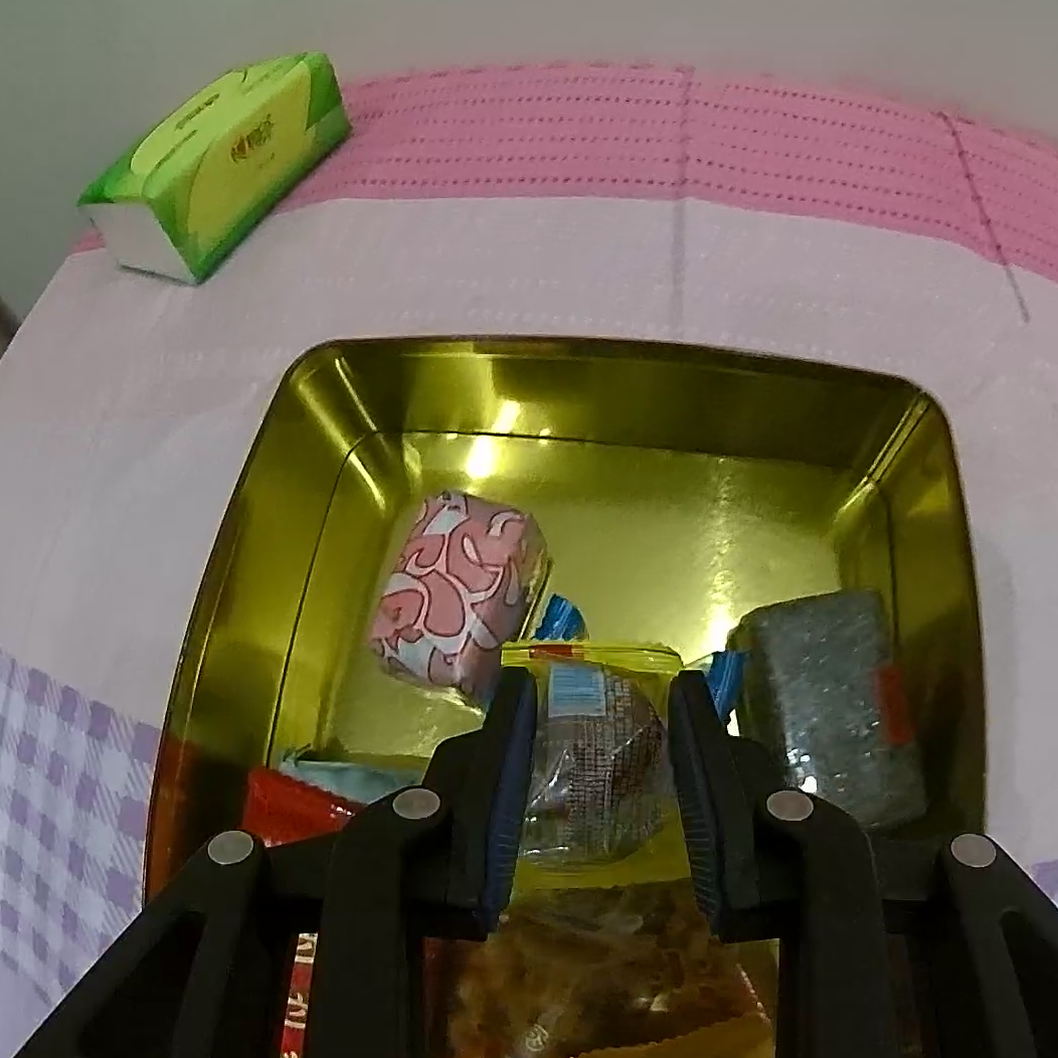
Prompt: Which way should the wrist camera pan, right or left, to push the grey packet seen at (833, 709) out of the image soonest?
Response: left

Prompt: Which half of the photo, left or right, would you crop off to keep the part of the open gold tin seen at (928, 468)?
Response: left

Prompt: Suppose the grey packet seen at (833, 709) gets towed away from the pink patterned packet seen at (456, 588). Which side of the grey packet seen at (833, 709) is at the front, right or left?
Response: right

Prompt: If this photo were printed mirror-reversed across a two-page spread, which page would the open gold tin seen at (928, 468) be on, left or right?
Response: left

